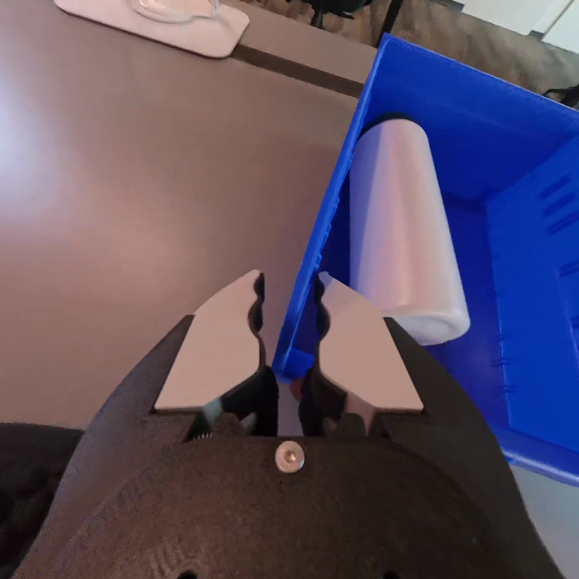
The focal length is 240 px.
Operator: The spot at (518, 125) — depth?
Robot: Somewhere near 23.5 cm.
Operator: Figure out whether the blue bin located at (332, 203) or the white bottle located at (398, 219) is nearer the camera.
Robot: the blue bin
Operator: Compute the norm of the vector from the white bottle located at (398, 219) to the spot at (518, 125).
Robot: That's roughly 19.2 cm.
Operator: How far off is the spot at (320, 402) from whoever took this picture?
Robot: 7.5 cm.
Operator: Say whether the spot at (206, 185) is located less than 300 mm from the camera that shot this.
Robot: Yep.
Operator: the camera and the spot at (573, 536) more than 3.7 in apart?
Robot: Yep.
